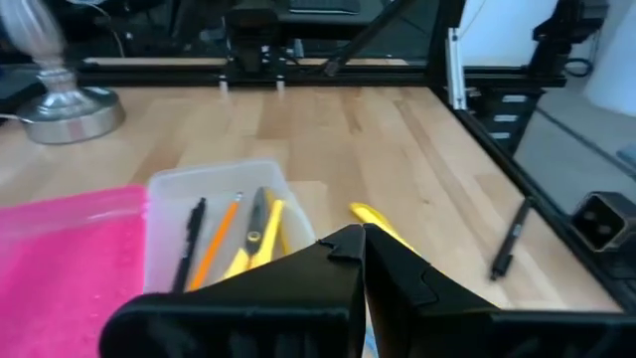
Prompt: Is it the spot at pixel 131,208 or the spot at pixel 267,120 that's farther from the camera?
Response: the spot at pixel 267,120

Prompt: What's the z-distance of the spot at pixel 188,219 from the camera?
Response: 0.324 m

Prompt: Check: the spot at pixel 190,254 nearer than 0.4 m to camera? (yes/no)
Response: yes

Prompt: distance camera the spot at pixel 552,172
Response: 1.795 m

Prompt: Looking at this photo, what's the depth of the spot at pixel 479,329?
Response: 0.039 m

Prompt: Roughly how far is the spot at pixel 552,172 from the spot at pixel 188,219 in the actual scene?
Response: 2.059 m

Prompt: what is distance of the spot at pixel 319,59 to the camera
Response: 0.694 m

